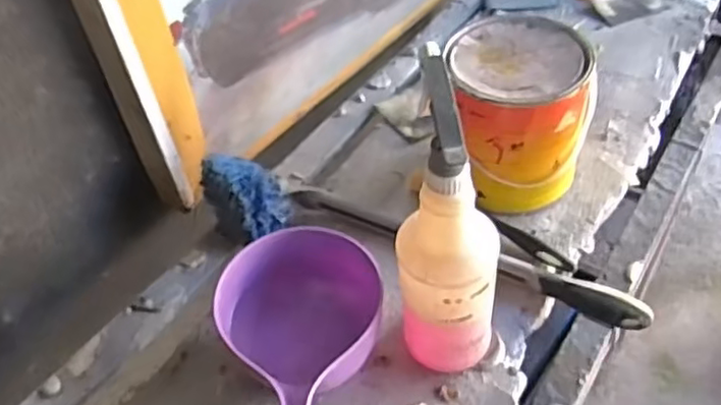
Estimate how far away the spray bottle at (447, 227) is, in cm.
54.4
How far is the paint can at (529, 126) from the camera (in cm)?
75.1
